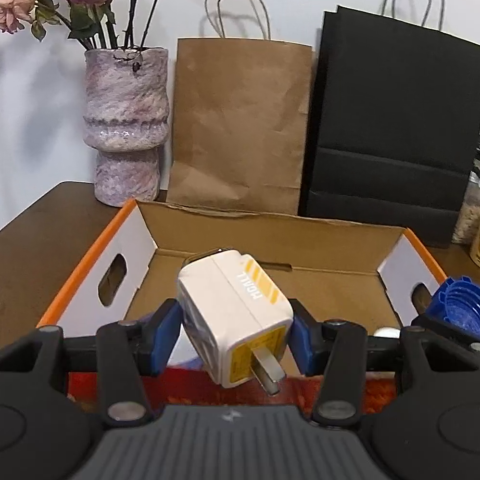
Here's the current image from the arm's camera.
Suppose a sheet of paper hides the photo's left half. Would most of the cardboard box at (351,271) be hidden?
No.
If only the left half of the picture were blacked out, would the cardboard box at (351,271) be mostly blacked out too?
No.
